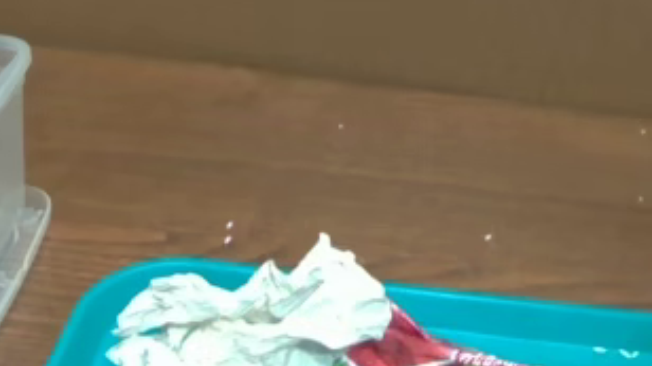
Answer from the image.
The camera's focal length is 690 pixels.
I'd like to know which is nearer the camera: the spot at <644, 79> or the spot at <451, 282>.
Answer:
the spot at <451, 282>
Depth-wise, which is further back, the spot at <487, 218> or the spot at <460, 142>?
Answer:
the spot at <460, 142>
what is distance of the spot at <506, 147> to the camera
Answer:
~0.543 m
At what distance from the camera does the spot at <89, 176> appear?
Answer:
~0.438 m
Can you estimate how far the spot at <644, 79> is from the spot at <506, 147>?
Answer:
~0.170 m
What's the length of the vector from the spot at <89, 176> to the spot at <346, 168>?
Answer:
~0.171 m
